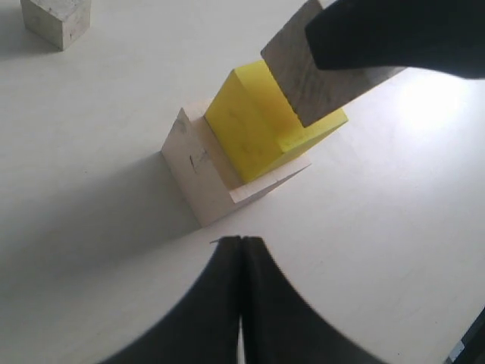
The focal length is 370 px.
Input: In pixel coordinates with the origin at the top-left and y increasing downward, which has the larger y value: the small greyish-beige cube at (x=59, y=20) or the yellow cube at (x=256, y=127)?
(A) the yellow cube (B) the small greyish-beige cube
Output: (A)
Input: If this image were projected onto a thin translucent screen, which side of the yellow cube at (x=256, y=127) would the small greyish-beige cube at (x=59, y=20) seem to be on, right or left, to someone standing behind the screen?
(A) right (B) left
Output: (A)
Input: Suppose the camera faces due south. Is the yellow cube at (x=256, y=127) on the west or east side of the small greyish-beige cube at (x=59, y=20)?
(A) east (B) west
Output: (B)
Input: Compared with the small greyish-beige cube at (x=59, y=20), does the yellow cube at (x=256, y=127) have more room between it and the photo's bottom edge?
(A) no (B) yes
Output: (A)
